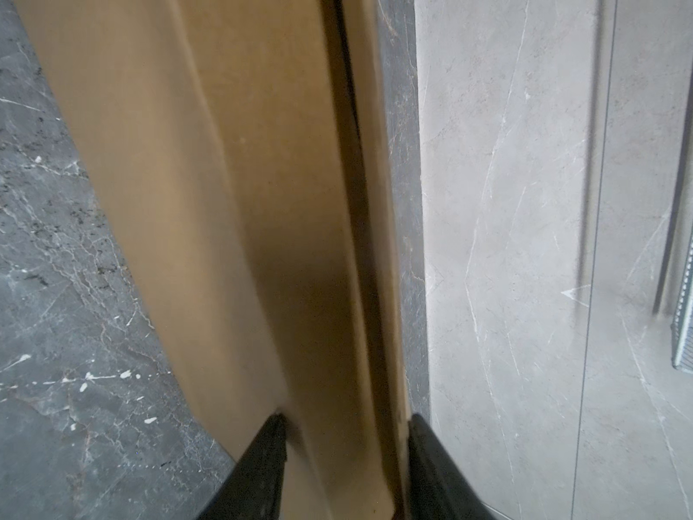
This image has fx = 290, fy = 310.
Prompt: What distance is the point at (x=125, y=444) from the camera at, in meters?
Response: Roughly 0.193 m

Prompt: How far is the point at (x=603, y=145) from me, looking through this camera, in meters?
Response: Roughly 0.362 m

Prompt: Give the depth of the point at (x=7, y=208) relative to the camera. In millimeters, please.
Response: Roughly 147 mm

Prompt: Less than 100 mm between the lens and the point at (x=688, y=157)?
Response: Nope

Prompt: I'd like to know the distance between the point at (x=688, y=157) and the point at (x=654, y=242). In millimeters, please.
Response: Roughly 91 mm

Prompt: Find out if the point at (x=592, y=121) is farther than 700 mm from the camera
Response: Nope

